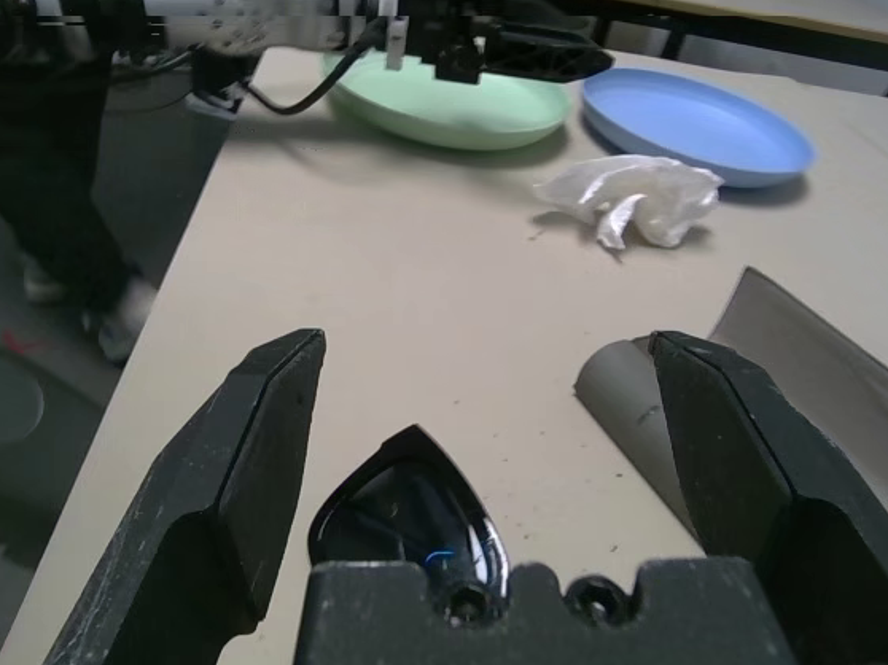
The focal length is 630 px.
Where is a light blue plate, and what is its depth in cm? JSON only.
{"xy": [648, 112], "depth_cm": 54.1}
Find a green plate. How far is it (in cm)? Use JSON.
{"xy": [503, 112], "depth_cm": 48.8}
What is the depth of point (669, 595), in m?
0.057
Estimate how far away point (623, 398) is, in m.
0.244
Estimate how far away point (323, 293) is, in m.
0.280
